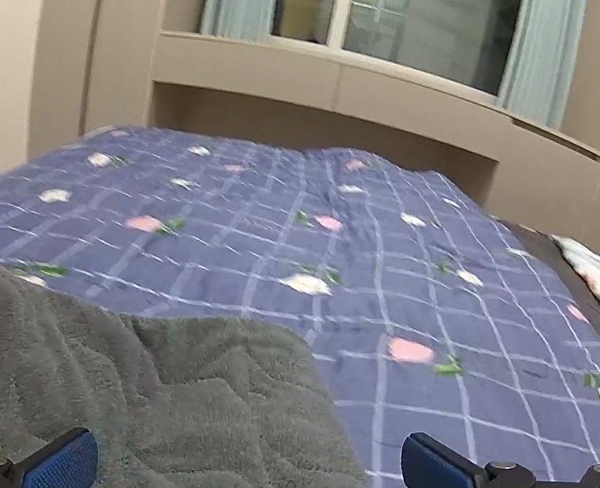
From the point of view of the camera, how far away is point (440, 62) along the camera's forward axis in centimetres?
232.3

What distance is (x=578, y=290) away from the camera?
87.4cm

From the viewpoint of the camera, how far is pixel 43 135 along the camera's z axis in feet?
5.70

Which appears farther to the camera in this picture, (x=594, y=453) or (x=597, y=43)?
(x=597, y=43)

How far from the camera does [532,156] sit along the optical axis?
1.69 metres

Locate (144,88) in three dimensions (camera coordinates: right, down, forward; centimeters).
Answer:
(-57.5, -61.6, 167.8)

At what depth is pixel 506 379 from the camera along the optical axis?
1.279 ft

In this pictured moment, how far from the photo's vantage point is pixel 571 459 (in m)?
0.30

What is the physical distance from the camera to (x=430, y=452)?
0.11 metres

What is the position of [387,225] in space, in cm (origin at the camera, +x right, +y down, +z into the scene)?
(14.3, -3.3, 76.7)

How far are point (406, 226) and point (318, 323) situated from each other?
41.2cm

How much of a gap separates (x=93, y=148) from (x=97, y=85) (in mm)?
947

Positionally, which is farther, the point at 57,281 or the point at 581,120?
the point at 581,120

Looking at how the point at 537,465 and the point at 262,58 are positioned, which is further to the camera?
the point at 262,58

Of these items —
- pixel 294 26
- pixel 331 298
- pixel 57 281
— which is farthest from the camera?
pixel 294 26

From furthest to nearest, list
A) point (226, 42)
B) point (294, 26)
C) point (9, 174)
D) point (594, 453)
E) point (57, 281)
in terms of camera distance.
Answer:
point (294, 26) > point (226, 42) > point (9, 174) > point (57, 281) > point (594, 453)

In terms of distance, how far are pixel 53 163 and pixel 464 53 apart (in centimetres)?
222.3

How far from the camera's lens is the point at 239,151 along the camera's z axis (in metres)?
1.12

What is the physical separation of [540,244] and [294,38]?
1.60 meters

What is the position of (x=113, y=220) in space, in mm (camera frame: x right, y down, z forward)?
(-228, -34, 554)

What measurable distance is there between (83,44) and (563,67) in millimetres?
2144

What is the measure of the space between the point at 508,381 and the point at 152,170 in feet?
2.23

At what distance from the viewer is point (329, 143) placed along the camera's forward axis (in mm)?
1887
